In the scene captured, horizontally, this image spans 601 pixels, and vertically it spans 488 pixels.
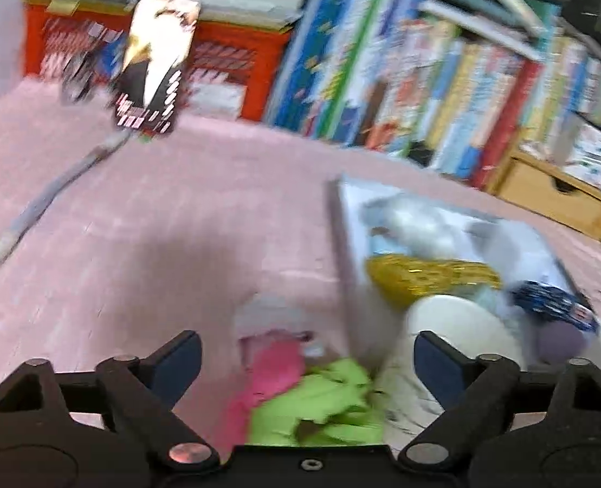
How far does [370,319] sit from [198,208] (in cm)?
18.9

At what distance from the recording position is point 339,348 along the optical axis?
0.287 meters

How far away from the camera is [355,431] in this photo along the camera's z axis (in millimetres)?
192

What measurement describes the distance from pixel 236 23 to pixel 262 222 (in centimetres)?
25.0

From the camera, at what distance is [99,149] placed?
371mm

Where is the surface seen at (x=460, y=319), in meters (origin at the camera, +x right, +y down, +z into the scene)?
(0.093, 0.045, 0.221)

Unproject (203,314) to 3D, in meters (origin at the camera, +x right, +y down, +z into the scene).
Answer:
(-0.068, 0.049, 0.276)

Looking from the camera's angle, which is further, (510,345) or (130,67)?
(130,67)

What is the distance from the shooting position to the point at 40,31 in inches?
16.68

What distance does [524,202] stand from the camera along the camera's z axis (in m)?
0.593

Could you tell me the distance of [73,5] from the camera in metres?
0.378

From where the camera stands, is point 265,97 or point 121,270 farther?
point 265,97

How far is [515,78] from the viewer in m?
0.515

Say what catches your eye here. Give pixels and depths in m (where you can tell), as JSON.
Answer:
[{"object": "white cup", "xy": [444, 336]}, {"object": "wrench", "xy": [31, 210], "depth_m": 0.284}, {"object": "gold dotted cloth", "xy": [422, 274], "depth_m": 0.310}, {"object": "lime-green cloth", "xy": [320, 407], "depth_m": 0.187}, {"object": "shallow white tray", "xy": [348, 244], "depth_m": 0.342}, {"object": "phone", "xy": [154, 65], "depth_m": 0.415}]

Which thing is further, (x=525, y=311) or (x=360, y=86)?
(x=360, y=86)

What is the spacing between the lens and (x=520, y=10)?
0.444m

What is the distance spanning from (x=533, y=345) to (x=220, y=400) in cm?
29.3

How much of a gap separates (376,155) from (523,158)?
0.784ft
